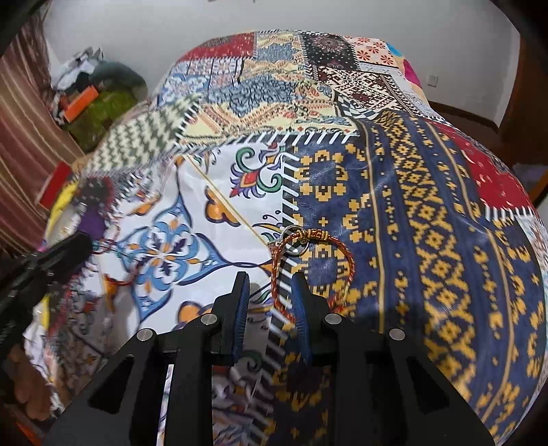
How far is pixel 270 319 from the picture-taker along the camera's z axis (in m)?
0.121

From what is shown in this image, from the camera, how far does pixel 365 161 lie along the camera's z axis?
0.147m

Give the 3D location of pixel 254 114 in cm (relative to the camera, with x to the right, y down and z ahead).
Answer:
(-1.3, -12.1, 20.5)

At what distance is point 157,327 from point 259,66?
0.562 metres

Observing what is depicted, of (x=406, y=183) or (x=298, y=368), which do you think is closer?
(x=298, y=368)

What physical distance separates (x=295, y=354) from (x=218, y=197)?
129mm

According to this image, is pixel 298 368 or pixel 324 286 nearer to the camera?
pixel 298 368

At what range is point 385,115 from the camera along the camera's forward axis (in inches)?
7.14

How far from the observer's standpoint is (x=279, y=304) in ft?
0.415

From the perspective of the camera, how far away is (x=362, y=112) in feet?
0.795

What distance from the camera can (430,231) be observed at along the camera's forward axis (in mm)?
97

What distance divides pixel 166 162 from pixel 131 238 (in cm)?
8.3

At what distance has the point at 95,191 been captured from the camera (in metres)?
0.231

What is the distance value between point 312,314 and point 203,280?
0.287 ft

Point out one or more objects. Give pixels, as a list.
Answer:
- red-and-gold cord bracelet (343,256)
- metal ring charm (295,242)

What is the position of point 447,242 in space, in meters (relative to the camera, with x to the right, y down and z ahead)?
(0.100, 0.009, 0.086)

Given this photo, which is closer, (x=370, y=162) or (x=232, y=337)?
(x=232, y=337)

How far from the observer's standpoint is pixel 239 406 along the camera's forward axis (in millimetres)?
94
